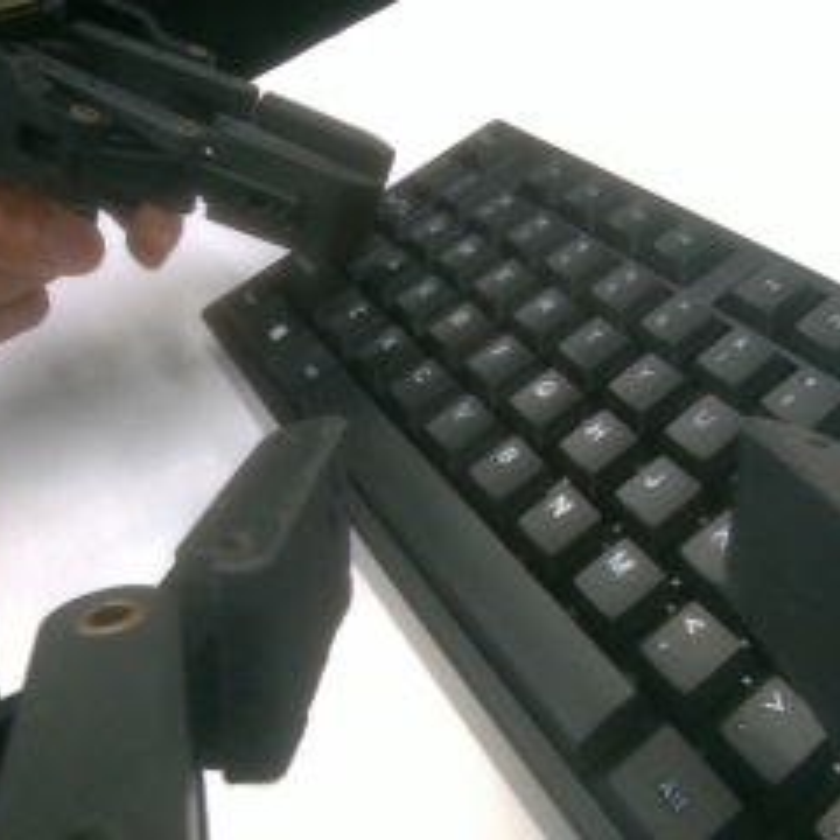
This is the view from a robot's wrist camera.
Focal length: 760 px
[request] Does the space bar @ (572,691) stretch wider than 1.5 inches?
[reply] nope
